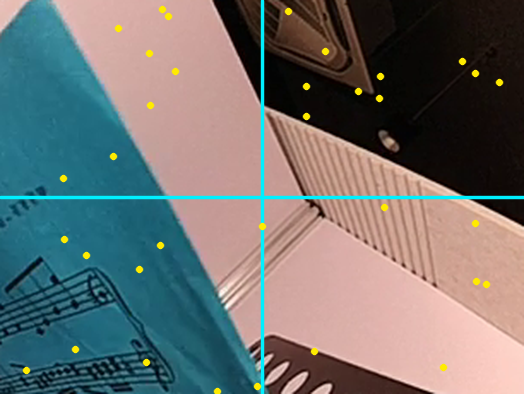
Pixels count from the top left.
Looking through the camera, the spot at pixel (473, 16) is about 253 cm away.
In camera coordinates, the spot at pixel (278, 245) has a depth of 94 cm.
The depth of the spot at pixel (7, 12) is 53 cm.
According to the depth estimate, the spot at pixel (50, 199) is 9 cm from the camera.
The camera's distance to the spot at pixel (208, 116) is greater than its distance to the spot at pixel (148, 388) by 65 cm.
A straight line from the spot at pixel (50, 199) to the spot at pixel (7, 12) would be 52 cm long.
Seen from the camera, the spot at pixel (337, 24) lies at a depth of 263 cm.
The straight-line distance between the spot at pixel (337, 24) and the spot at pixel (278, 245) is 194 cm.
